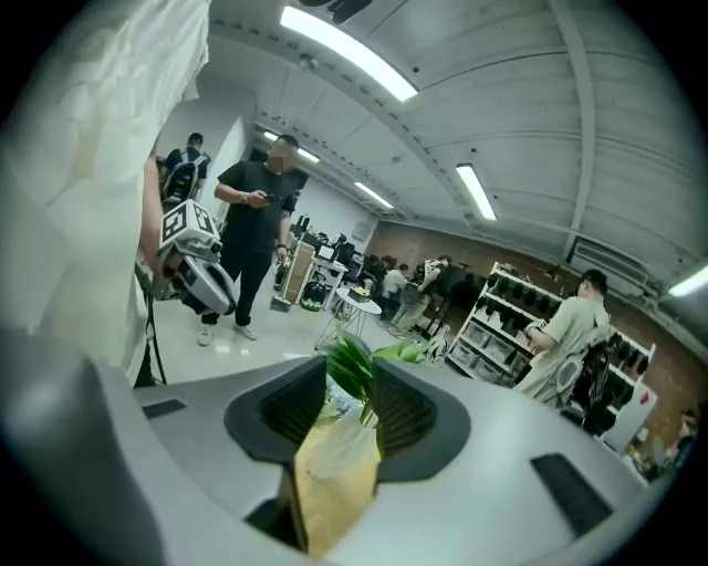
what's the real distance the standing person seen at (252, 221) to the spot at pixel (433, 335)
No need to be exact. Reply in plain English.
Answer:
Between the standing person seen at (252, 221) and the spot at pixel (433, 335), the distance is 145 in.
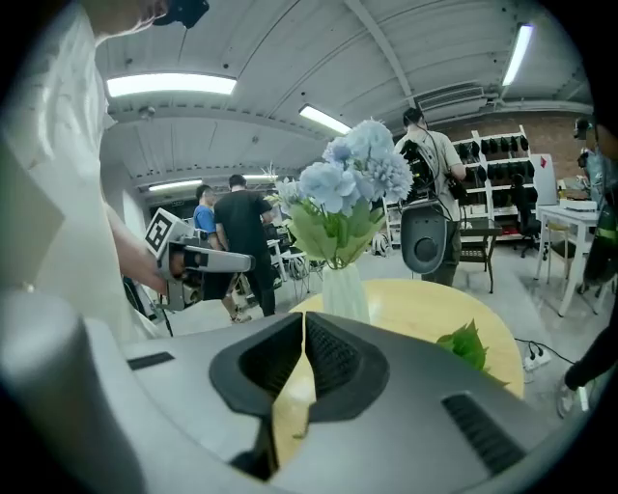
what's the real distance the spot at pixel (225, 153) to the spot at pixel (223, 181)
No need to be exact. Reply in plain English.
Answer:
Between the spot at pixel (225, 153) and the spot at pixel (223, 181), the distance is 59 in.
